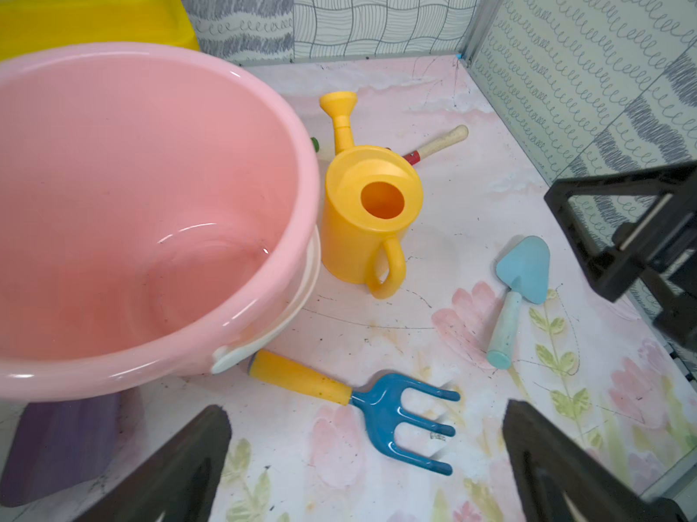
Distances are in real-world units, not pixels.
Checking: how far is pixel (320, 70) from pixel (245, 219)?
Around 332 mm
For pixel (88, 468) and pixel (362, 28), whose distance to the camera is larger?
Pixel (362, 28)
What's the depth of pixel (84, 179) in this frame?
Around 241 mm
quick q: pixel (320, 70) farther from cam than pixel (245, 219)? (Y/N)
Y
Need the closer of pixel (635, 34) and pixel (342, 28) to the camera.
Pixel (635, 34)
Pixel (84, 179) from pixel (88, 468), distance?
Around 217 mm
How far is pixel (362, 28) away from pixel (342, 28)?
Around 41 mm
